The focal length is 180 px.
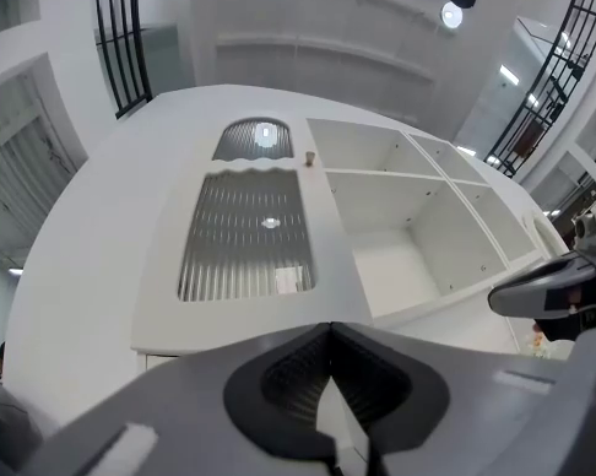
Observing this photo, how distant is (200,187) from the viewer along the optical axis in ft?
1.049

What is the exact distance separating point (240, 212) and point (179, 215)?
101 millimetres

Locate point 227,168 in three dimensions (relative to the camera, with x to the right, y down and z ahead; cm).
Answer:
(-14.0, -13.3, 34.7)

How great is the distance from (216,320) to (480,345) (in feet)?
2.310

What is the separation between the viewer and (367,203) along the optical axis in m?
0.477

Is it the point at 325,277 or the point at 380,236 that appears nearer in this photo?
the point at 325,277

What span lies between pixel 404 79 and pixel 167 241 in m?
4.114

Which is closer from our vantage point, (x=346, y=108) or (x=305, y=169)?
(x=305, y=169)

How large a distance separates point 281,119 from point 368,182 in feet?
1.068

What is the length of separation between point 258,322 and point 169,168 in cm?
88.3

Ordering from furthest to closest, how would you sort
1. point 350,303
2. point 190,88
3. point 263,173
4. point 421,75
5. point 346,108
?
point 421,75
point 190,88
point 346,108
point 263,173
point 350,303

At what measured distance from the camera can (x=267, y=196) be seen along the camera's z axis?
317mm

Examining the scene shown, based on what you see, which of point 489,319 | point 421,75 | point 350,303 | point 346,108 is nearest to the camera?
point 350,303

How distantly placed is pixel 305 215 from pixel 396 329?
38.9cm

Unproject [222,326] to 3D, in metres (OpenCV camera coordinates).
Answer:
(-0.086, 0.098, 0.193)

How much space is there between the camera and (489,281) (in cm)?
23.9

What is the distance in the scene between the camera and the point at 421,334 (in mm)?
400

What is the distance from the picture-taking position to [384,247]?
1.848ft

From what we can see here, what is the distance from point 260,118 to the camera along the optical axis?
1.651 feet

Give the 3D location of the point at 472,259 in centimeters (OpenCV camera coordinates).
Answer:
(45.6, 6.1, 35.5)

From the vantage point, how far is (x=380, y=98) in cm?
274.7

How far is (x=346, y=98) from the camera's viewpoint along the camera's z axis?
292.9cm

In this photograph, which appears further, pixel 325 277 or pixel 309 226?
pixel 309 226
